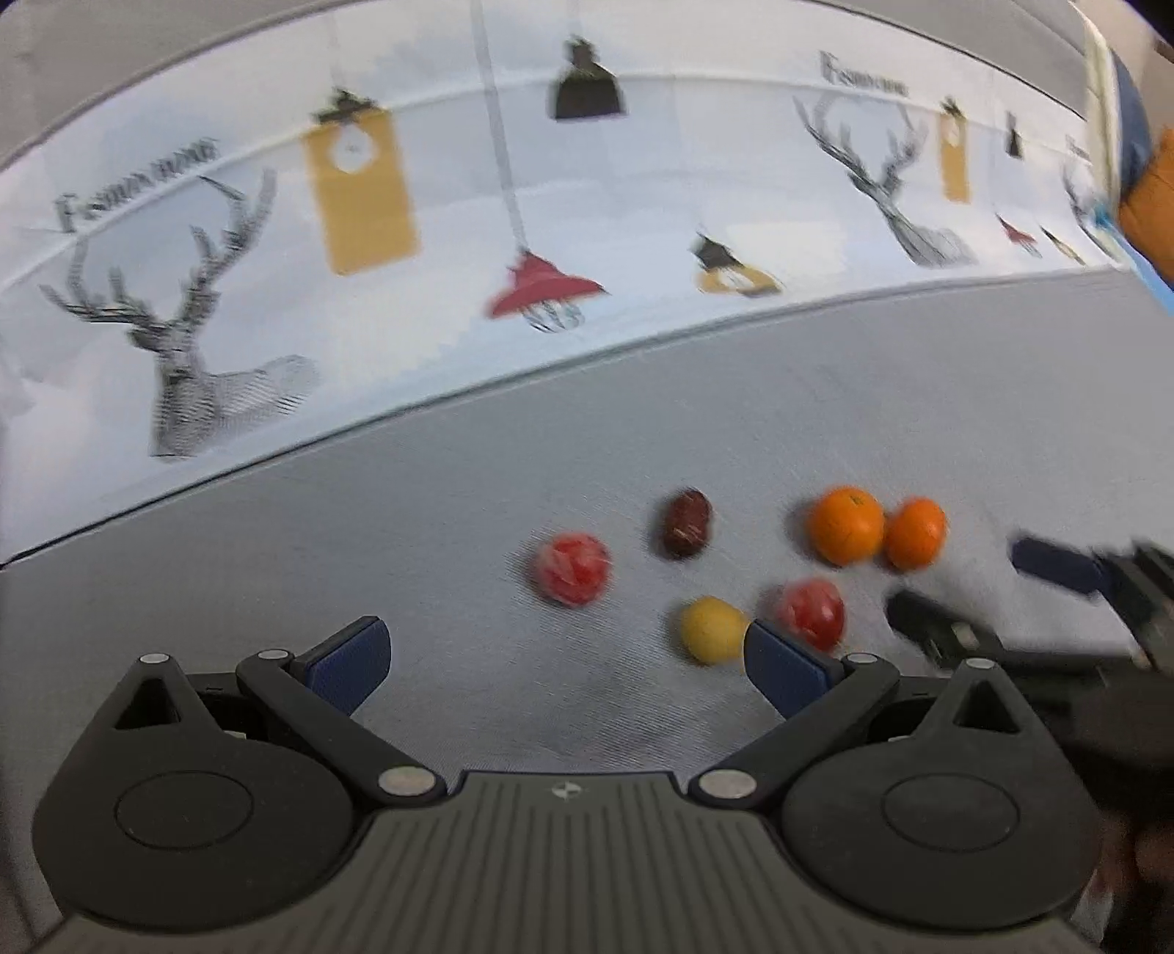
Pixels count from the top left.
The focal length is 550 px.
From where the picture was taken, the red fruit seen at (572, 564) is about 21.6 cm away.
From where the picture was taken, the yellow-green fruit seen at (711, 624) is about 20.7 cm away.
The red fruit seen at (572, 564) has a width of 3.1 cm.
